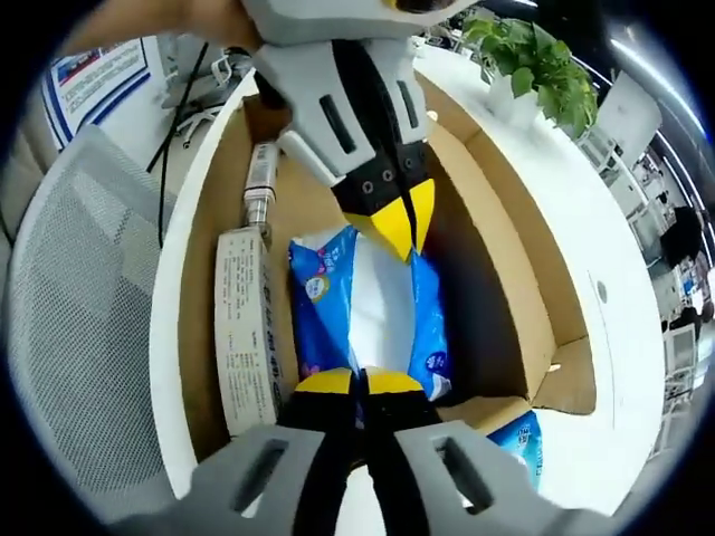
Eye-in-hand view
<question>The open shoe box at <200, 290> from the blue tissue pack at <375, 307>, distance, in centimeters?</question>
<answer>10.1 cm.</answer>
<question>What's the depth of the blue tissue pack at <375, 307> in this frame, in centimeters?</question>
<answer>14.0 cm.</answer>
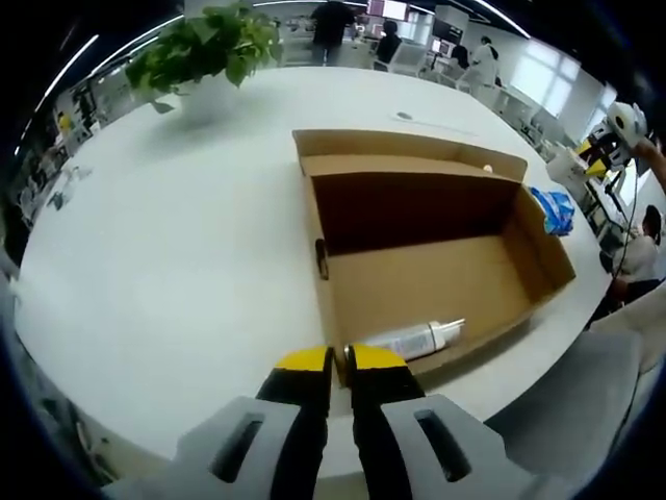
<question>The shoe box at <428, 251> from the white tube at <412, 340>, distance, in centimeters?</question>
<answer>11.9 cm.</answer>
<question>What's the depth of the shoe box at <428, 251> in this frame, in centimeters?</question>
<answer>24.8 cm.</answer>
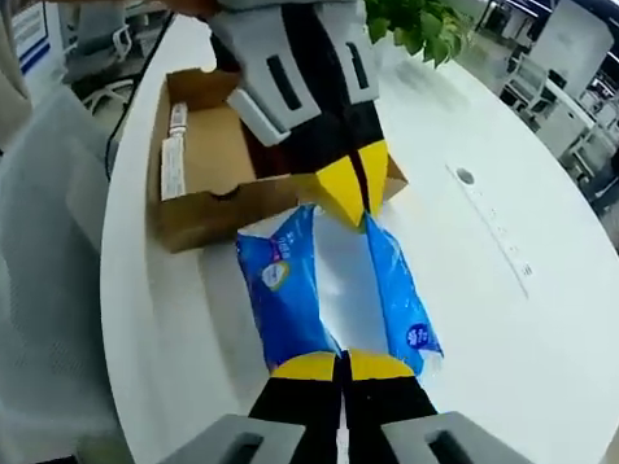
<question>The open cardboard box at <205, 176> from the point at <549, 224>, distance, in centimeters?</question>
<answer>67.0 cm.</answer>
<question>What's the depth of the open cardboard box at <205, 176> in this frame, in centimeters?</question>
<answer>35.7 cm.</answer>
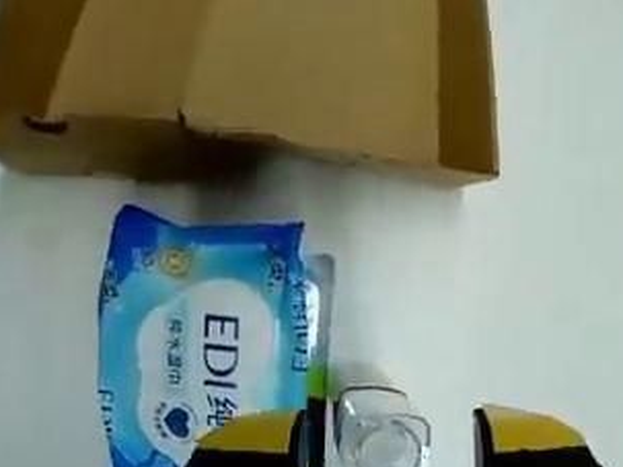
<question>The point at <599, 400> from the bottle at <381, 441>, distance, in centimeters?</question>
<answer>20.4 cm.</answer>
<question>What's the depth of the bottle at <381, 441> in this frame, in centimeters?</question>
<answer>12.0 cm.</answer>
